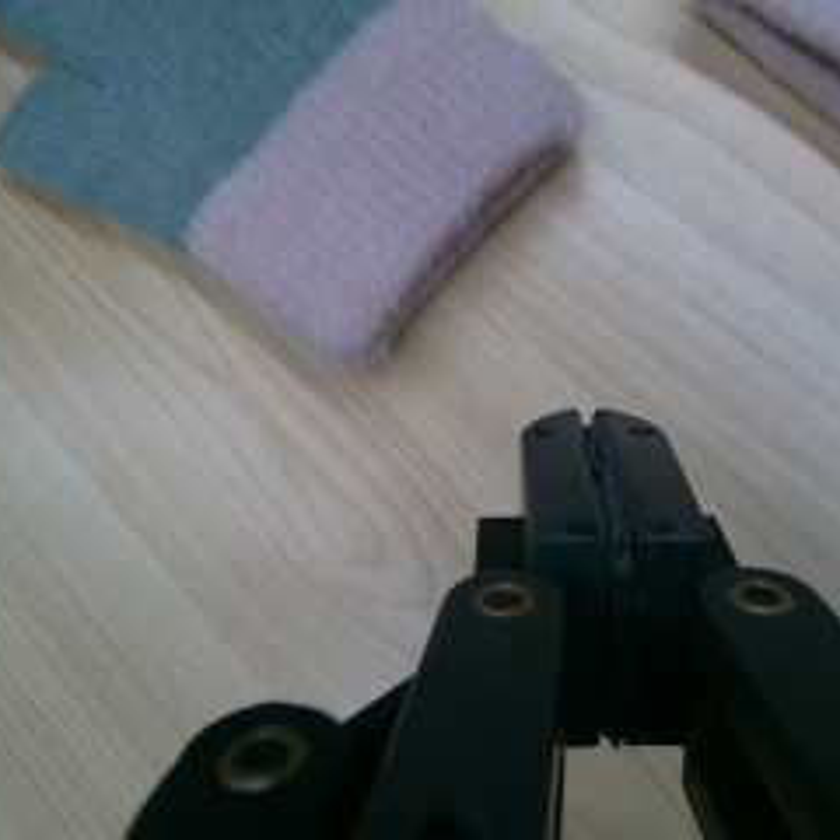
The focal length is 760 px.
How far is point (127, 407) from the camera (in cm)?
17.2
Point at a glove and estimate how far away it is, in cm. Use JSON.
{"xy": [309, 134], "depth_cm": 16.3}
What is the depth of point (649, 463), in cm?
9.2
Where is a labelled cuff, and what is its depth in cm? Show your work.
Pixel: (428, 124)
Endpoints: (302, 96), (468, 247)
Apparent size = sqrt((468 - 302)^2 + (247 - 96)^2) = 224 px
Actual size ≈ 5.0 cm
Distance = focal length * actual size / apparent size = 760 * 5.0 / 224 = 17.0 cm
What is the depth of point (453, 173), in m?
0.157
